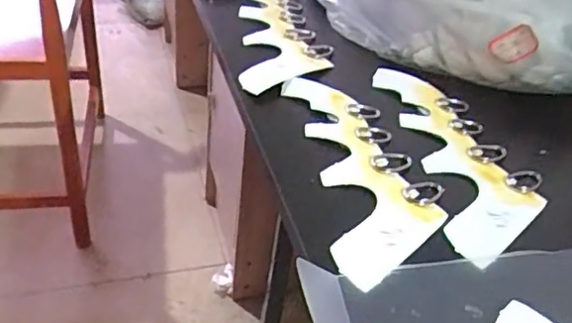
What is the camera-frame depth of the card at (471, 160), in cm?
45.5
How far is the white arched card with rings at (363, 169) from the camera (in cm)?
43.6
